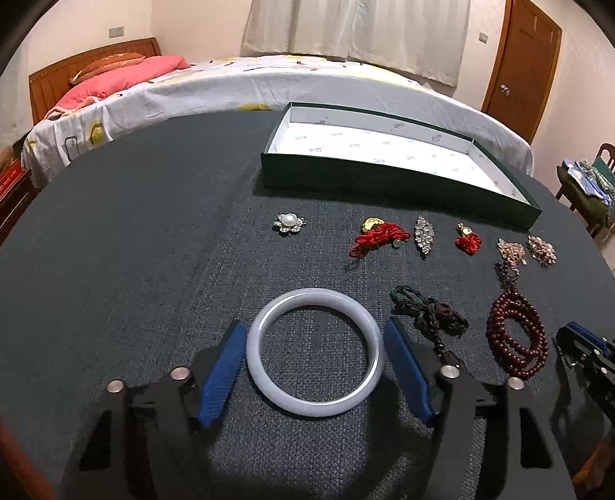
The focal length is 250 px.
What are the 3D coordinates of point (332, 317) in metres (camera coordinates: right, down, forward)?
(0.014, 0.037, 0.131)

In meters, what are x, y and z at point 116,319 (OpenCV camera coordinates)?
(-0.121, 0.041, 0.115)

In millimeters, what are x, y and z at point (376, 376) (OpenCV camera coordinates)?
(33, 61, 103)

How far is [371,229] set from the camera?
0.175 metres

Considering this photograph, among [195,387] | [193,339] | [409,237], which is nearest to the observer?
[195,387]

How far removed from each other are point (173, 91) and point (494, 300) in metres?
0.747

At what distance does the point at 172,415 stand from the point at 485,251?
0.795 feet

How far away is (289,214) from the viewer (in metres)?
0.180

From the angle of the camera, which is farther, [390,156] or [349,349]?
[390,156]

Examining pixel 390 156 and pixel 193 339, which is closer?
pixel 193 339

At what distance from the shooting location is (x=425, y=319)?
5.03 inches

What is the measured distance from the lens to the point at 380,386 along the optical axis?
0.343 ft

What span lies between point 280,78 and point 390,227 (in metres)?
0.498

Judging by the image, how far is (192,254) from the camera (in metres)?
0.156

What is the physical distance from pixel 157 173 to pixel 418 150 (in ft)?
1.170

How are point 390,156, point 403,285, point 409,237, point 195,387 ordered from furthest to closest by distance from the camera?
1. point 390,156
2. point 409,237
3. point 403,285
4. point 195,387

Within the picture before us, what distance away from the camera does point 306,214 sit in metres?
0.191

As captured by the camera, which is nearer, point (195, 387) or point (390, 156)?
point (195, 387)

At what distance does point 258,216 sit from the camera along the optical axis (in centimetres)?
18.7

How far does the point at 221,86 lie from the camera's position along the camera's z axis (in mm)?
474

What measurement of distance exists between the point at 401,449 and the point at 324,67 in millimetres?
948

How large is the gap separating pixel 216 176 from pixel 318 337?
0.624 ft

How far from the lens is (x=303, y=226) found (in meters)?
0.182
